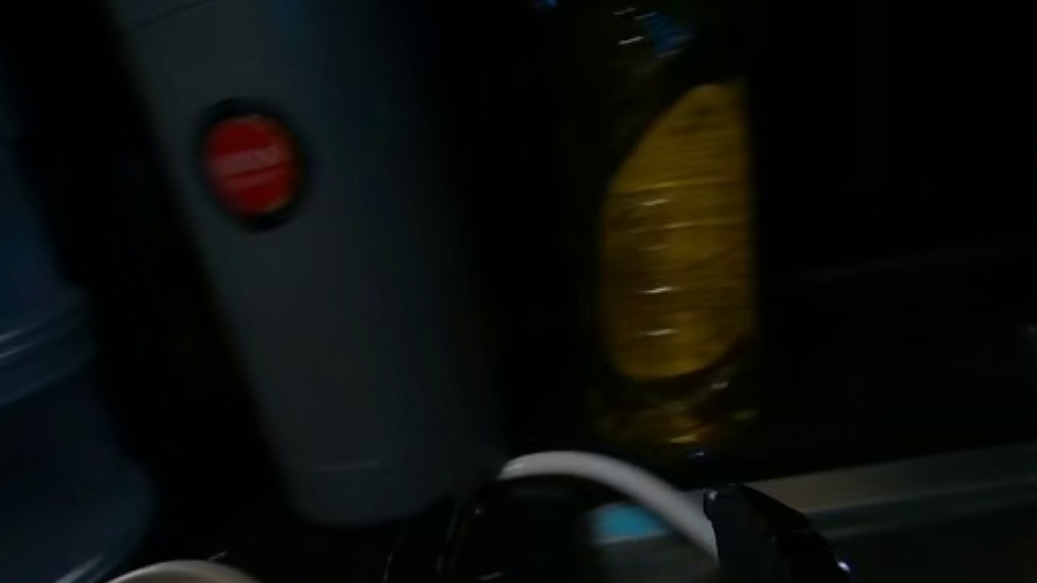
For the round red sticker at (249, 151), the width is 3 cm.
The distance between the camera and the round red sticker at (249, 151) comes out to 29 cm.
